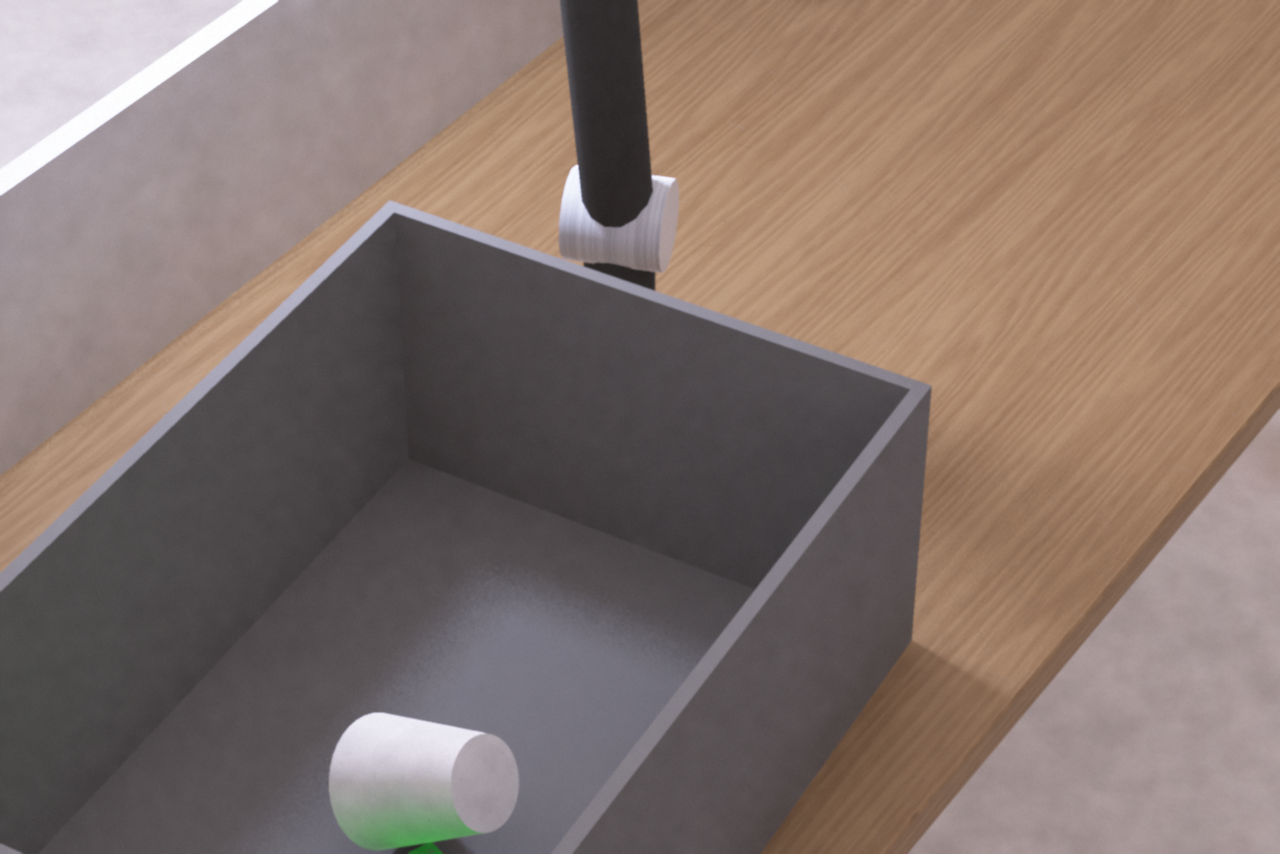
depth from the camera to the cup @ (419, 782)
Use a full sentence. In this image, the depth of the cup @ (419, 782) is roughly 1.92 m.
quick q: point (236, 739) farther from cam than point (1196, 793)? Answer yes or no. No.
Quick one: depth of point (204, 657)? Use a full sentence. The estimated depth of point (204, 657) from the camera is 2.10 m.
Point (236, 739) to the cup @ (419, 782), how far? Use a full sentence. The 3D distance between point (236, 739) and the cup @ (419, 782) comes to 0.20 m.
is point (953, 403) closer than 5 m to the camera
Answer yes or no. Yes.
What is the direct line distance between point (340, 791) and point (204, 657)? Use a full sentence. From point (340, 791) to point (204, 657) it is 0.20 m.
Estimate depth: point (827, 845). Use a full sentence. The distance between the lens and point (827, 845) is 2.00 m.
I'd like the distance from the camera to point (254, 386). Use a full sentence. The distance from the camera to point (254, 386) is 2.05 m.
